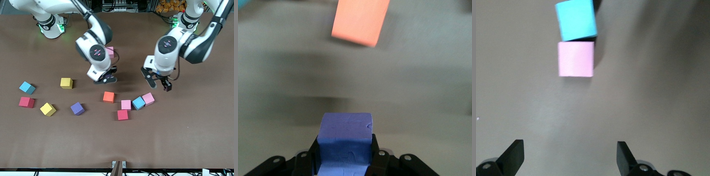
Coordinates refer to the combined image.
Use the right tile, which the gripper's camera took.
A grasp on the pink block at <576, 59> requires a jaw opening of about 6.2 cm.
